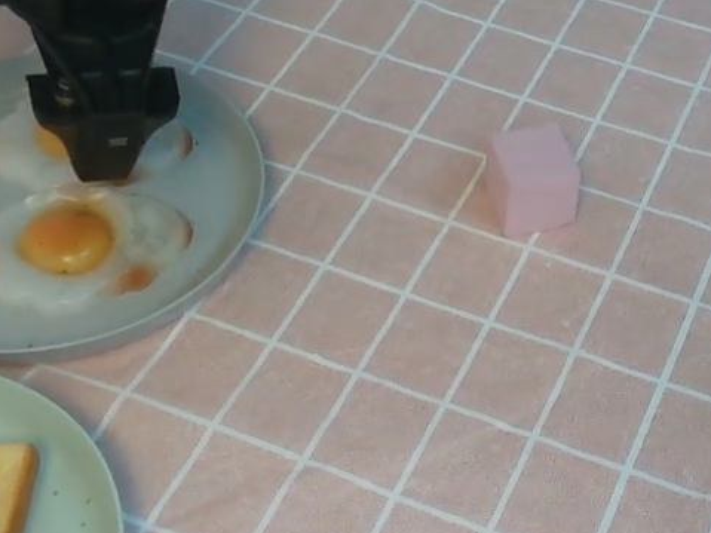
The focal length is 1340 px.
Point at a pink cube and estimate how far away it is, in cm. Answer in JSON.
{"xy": [532, 174], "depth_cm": 62.8}
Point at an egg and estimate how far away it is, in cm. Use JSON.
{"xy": [83, 241], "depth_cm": 61.1}
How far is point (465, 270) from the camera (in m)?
0.632
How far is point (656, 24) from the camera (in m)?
0.777
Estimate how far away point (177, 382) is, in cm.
57.2
